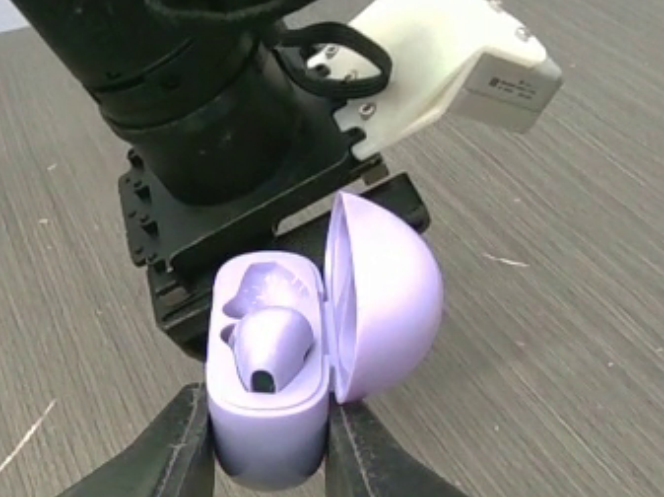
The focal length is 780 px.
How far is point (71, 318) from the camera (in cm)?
40.4
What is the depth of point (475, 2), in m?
0.246
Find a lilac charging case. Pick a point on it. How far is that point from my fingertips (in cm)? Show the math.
Where the fingertips would meet: at (269, 405), depth ~ 14.9 cm
Lilac charging case: at (298, 338), depth ~ 12.7 cm
Ahead = object depth - fingertip depth = 12.7 - 14.9 = -2.2 cm
Right of the fingertips ~ 0.5 cm
Down from the fingertips ~ -1.4 cm
Total distance = sqrt(ahead**2 + right**2 + down**2) = sqrt((-2.2)**2 + 0.5**2 + (-1.4)**2) = 2.7 cm
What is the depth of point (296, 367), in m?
0.126
